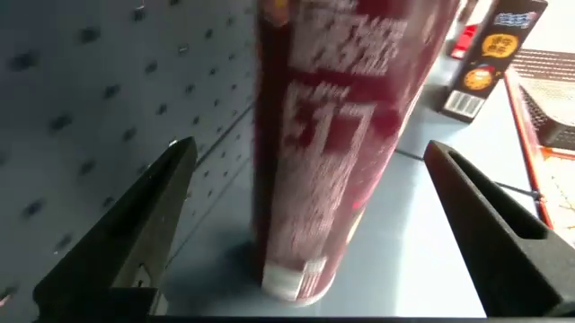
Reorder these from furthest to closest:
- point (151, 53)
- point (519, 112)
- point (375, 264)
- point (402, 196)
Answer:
point (519, 112), point (402, 196), point (375, 264), point (151, 53)

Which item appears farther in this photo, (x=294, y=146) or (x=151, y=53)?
(x=151, y=53)

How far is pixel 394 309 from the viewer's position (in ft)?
0.670

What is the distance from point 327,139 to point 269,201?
47 mm

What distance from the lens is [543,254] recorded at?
72 mm

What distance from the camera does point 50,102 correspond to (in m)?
0.104

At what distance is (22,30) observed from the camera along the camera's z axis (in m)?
0.089

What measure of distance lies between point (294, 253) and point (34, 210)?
111 millimetres

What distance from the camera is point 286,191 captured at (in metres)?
0.125

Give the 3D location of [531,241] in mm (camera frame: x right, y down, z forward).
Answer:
(62, 19, 76)

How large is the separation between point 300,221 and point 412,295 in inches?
5.31

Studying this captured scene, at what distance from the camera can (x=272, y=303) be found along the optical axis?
0.196 m

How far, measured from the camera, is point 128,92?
138 millimetres

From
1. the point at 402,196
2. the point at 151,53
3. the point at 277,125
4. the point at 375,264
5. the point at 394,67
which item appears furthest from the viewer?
the point at 402,196

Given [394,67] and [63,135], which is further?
[63,135]

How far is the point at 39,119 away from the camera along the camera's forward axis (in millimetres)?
102

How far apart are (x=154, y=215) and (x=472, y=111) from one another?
406 millimetres

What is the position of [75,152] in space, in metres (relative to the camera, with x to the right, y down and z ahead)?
(-0.087, -0.006, 0.120)

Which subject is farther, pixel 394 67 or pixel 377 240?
pixel 377 240

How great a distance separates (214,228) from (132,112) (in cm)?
11.5

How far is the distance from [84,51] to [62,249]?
0.283 feet

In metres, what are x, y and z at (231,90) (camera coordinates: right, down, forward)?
(-0.046, -0.062, 0.239)

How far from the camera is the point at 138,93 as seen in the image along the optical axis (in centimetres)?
14.4
